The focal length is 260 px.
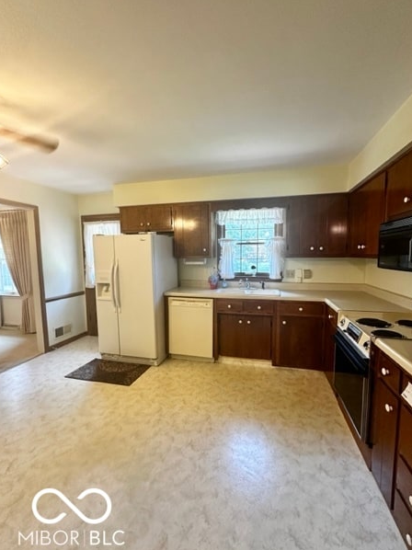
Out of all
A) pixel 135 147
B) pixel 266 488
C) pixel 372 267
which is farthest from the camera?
pixel 372 267

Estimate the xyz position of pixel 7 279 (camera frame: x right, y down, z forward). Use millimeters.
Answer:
(-3903, 83, 5296)

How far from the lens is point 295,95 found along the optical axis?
1789mm

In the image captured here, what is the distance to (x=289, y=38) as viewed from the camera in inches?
51.4

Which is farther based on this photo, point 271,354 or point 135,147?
point 271,354

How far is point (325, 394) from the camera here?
2721mm

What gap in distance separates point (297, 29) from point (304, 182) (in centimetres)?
226

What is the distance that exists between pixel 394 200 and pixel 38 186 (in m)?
4.41

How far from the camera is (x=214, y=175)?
3634mm

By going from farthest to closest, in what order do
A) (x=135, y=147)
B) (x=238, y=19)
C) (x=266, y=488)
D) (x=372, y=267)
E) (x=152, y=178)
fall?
(x=152, y=178), (x=372, y=267), (x=135, y=147), (x=266, y=488), (x=238, y=19)

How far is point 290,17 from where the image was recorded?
3.91ft

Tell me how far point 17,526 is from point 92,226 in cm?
401

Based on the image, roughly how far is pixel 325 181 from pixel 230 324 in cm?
216

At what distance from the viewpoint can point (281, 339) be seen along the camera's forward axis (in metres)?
3.24

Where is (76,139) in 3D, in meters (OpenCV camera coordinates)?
(-1.17, -1.23, 2.42)

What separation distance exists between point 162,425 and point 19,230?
457 cm

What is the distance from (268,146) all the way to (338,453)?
2748 millimetres

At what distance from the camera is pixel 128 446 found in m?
2.05

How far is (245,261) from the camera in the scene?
12.5 feet

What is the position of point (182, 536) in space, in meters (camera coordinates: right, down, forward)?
(-0.12, 1.38, 1.39)

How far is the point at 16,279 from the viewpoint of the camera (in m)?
5.08

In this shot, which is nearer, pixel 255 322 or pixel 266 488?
pixel 266 488

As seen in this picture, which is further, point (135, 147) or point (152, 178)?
point (152, 178)
